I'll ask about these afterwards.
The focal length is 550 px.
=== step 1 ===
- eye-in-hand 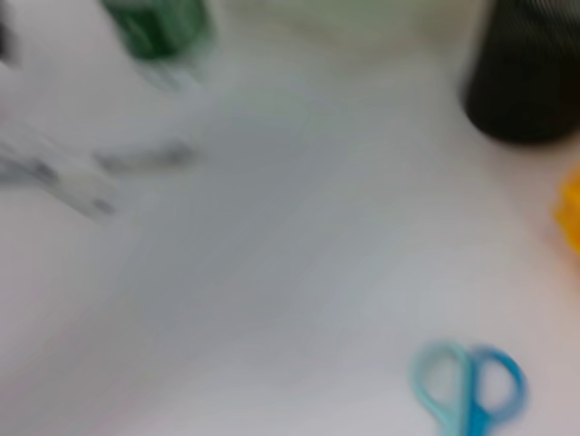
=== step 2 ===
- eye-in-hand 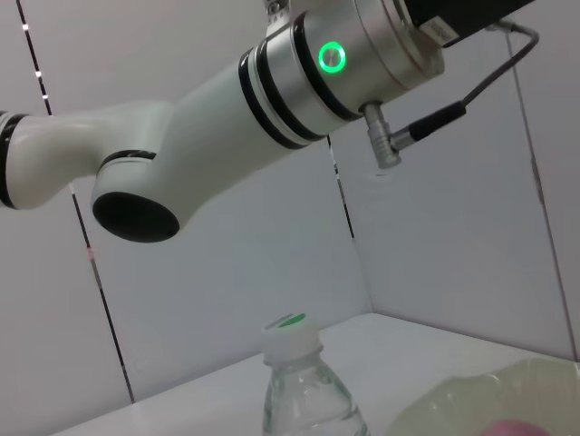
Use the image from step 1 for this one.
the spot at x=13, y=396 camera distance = 300 mm.
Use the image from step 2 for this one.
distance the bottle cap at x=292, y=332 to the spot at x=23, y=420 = 631 mm.
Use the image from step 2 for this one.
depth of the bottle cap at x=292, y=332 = 279 mm.
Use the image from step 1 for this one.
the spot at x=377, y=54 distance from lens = 390 mm.
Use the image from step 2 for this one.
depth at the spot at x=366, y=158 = 835 mm.
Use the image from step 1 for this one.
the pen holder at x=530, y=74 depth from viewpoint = 285 mm.
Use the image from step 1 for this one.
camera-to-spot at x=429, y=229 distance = 317 mm.
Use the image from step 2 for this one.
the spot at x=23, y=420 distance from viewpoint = 747 mm.
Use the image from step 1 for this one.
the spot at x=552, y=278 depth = 295 mm.
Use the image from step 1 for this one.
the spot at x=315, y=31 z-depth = 408 mm.
